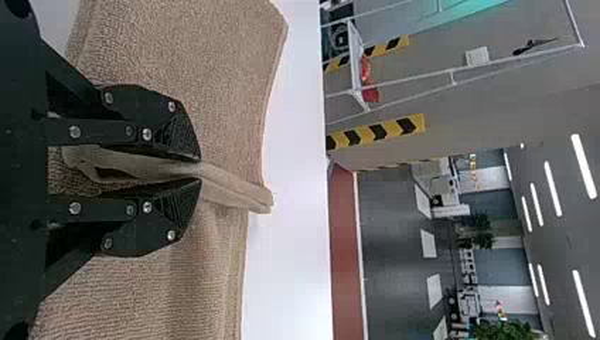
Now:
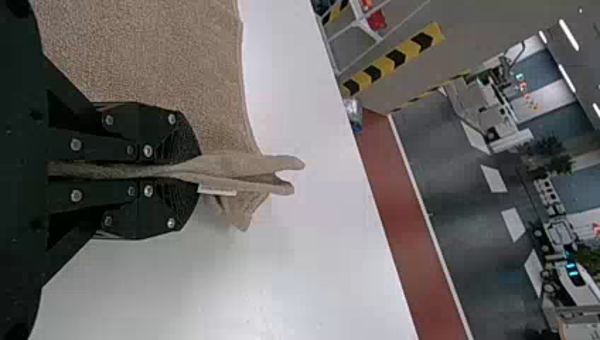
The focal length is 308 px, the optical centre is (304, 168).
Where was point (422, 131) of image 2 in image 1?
[379, 190]
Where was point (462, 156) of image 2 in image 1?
[406, 217]
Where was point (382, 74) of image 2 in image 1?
[361, 142]
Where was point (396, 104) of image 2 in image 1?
[365, 167]
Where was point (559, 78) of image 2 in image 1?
[502, 164]
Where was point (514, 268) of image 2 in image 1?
[424, 335]
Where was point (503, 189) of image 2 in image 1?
[433, 254]
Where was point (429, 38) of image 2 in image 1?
[412, 126]
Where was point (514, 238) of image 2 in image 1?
[431, 302]
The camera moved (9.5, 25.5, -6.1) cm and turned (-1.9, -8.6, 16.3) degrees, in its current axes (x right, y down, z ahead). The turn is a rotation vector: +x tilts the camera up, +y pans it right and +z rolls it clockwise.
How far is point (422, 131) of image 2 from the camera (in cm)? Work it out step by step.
Same point in image 1: (379, 190)
Lens distortion: small
Corrected for the turn = (379, 190) rotated by (1.9, 8.6, -16.3) degrees = (431, 151)
Disparity in y = 151 - 131 = 20 px
Pixels from centre = 151 - 168 = -17 px
Depth = (focal length * move down - pixels from centre * move ahead) / disparity = (308 * 25.5 - (-17) * (-6.1)) / 20 = (7854 - 103.7) / 20 = 7750.3 / 20 = 387.5 cm
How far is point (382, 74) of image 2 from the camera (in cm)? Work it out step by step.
Same point in image 1: (361, 142)
Lens distortion: small
Corrected for the turn = (361, 142) rotated by (1.9, 8.6, -16.3) degrees = (399, 108)
Disparity in y = 108 - 74 = 34 px
Pixels from centre = 108 - 168 = -60 px
Depth = (focal length * move down - pixels from centre * move ahead) / disparity = (308 * 25.5 - (-60) * (-6.1)) / 34 = (7854 - 366) / 34 = 7488 / 34 = 220.2 cm
